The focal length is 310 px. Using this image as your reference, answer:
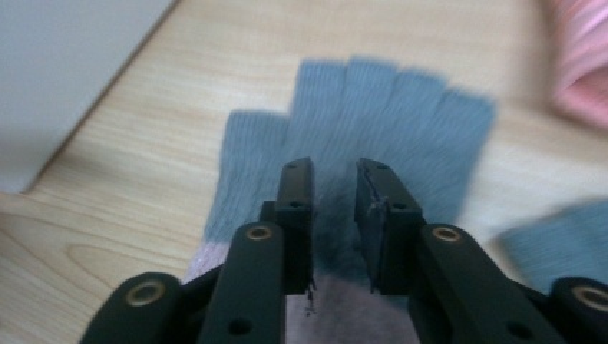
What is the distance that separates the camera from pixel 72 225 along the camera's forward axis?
141mm

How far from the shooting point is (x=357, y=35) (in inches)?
6.94

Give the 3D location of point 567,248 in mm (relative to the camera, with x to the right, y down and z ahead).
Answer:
(94, 28, 110)

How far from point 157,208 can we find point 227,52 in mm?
98

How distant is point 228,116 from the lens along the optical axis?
159 mm

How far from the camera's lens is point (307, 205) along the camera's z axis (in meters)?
0.075

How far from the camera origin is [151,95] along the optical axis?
172 millimetres

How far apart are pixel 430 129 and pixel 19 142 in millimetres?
181

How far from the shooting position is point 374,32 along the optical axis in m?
0.176

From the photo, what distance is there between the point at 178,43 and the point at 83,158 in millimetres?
86

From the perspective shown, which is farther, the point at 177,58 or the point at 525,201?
the point at 177,58

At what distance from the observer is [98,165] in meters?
0.154

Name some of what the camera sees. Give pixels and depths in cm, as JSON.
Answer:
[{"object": "white open box", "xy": [65, 65], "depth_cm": 15.1}, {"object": "pink cuff", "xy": [347, 316], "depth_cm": 9.1}]

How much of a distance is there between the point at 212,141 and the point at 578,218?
156mm

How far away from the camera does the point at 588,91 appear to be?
11.8 cm

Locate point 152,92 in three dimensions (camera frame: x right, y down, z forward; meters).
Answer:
(-0.084, -0.044, 0.173)

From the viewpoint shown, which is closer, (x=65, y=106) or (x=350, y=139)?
(x=350, y=139)

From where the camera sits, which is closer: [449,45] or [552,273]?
[552,273]
